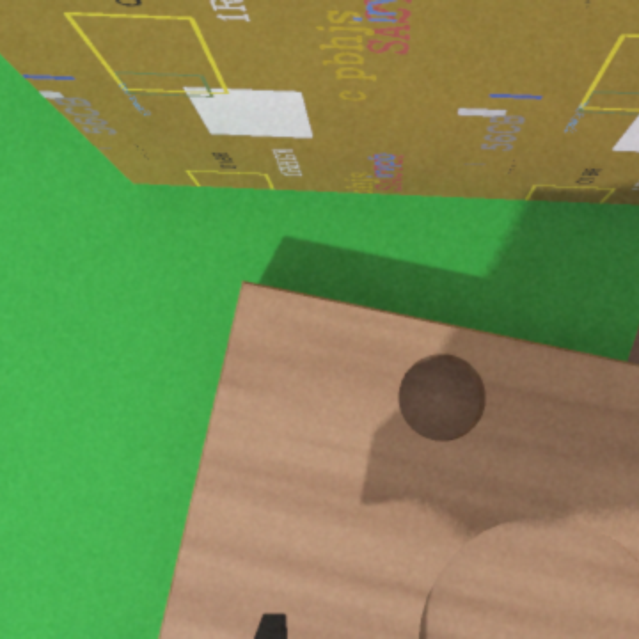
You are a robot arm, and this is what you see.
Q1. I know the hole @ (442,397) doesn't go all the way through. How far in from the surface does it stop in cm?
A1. 1.2

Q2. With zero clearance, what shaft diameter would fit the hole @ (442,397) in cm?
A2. 1.5

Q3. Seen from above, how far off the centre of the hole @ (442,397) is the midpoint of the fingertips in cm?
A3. 3.5

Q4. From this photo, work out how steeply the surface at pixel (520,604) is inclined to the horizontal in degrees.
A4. 0

